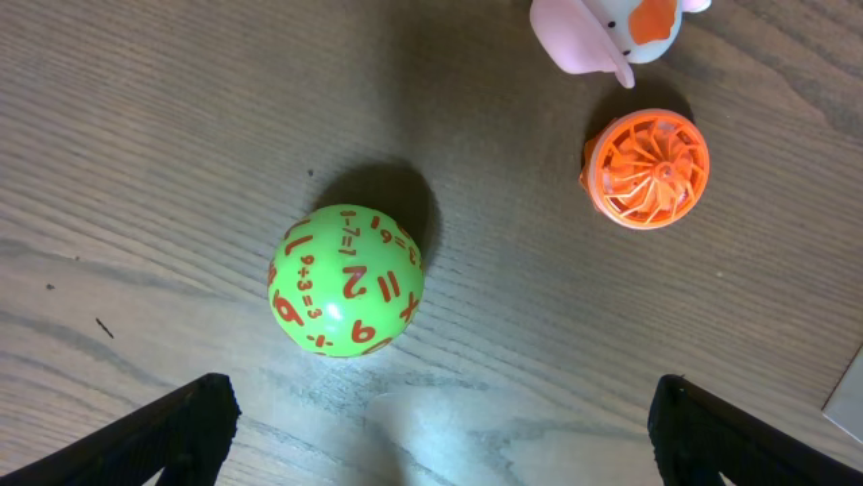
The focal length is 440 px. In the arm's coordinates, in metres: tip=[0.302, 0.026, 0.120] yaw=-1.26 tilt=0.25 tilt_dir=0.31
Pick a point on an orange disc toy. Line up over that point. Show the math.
Orange disc toy: at (645, 173)
Where the gripper would land: (433, 257)
Error right in the picture ≈ 0.090 m
Error up in the picture ≈ 0.045 m
Picture right, in the arm's axes = (cos(yaw), sin(yaw)) = (cos(-1.26), sin(-1.26)) = (0.306, -0.952)
Picture up, in the arm's axes = (-sin(yaw), cos(yaw)) = (0.952, 0.306)
Move = error right · picture right + error up · picture up = 0.090 · (0.306, -0.952) + 0.045 · (0.952, 0.306) = (0.070, -0.072) m
Target = tip + move = (0.302, 0.026) + (0.070, -0.072) = (0.372, -0.046) m
Length of the move = √(0.070² + (-0.072)²) = 0.100 m
Lined up before moving (within 0.02 m)? 0.100 ≥ 0.02, so no
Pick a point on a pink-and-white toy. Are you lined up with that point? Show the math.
Pink-and-white toy: at (600, 34)
Where the gripper would land: (433, 257)
Error right in the picture ≈ 0.061 m
Error up in the picture ≈ 0.096 m
Picture right, in the arm's axes = (cos(yaw), sin(yaw)) = (cos(-1.26), sin(-1.26)) = (0.306, -0.952)
Picture up, in the arm's axes = (-sin(yaw), cos(yaw)) = (0.952, 0.306)
Move = error right · picture right + error up · picture up = 0.061 · (0.306, -0.952) + 0.096 · (0.952, 0.306) = (0.110, -0.029) m
Target = tip + move = (0.302, 0.026) + (0.110, -0.029) = (0.412, -0.003) m
Length of the move = √(0.110² + (-0.029)²) = 0.114 m
Lined up (within 0.02 m)? 0.114 ≥ 0.02, so no
